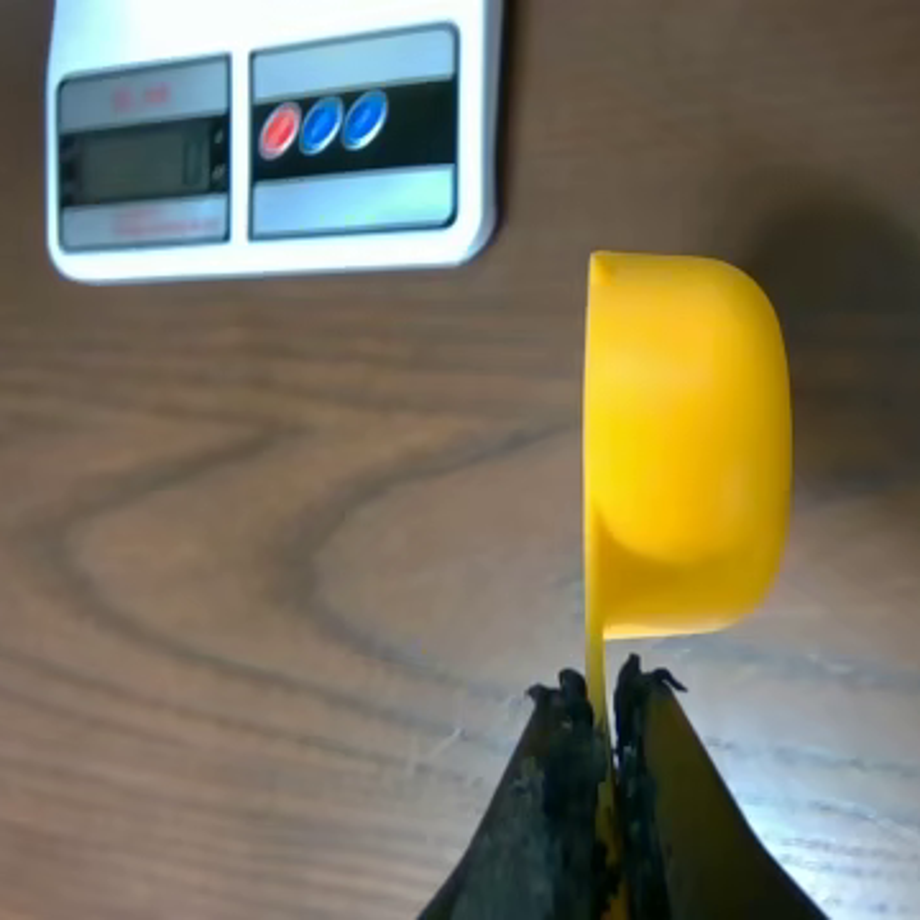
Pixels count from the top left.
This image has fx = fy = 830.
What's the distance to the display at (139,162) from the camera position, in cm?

25.1

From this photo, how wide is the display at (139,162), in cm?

2.2

